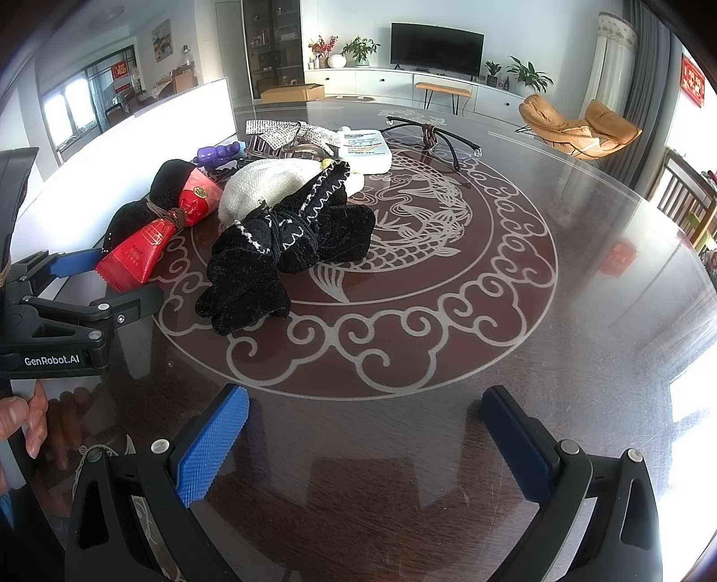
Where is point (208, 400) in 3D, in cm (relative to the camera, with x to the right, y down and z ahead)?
(-7.2, 4.3, 10.9)

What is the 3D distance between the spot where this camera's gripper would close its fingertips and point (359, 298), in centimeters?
4.4

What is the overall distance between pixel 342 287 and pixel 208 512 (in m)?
0.131

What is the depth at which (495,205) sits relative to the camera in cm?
20.1

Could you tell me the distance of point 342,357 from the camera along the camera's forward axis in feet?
0.405

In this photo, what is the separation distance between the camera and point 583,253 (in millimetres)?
173

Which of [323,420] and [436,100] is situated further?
[436,100]

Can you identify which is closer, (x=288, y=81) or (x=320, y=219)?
(x=320, y=219)

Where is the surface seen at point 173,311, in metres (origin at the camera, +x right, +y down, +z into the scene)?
(-0.114, 0.002, 0.138)

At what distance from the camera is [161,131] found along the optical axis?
0.213 metres

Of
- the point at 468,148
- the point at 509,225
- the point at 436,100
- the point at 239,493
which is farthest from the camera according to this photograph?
the point at 436,100

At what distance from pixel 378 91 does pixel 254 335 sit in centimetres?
284.3

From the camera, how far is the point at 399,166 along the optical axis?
23.5 cm

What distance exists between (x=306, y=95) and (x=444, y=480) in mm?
2945

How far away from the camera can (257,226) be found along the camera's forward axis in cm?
11.5

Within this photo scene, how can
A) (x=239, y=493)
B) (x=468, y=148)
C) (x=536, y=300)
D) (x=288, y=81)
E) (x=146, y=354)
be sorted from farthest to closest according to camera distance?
(x=288, y=81) > (x=468, y=148) > (x=536, y=300) > (x=146, y=354) > (x=239, y=493)

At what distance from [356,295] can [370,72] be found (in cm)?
284.3

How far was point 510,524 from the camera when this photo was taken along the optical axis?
75mm

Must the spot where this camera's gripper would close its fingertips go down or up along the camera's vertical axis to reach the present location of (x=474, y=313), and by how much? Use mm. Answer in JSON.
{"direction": "up", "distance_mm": 34}

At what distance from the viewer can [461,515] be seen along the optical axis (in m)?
0.081

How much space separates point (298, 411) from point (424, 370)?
0.058 metres

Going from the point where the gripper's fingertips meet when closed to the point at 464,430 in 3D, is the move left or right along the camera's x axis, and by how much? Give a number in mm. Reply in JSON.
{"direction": "right", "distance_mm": 42}

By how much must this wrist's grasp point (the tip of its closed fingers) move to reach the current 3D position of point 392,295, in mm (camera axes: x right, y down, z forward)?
(14, -43, 15)

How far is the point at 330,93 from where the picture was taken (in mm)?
2210

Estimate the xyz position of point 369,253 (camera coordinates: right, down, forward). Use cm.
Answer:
(0.4, -3.3, 16.3)

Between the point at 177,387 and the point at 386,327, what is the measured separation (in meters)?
0.111

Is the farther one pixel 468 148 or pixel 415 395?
pixel 468 148
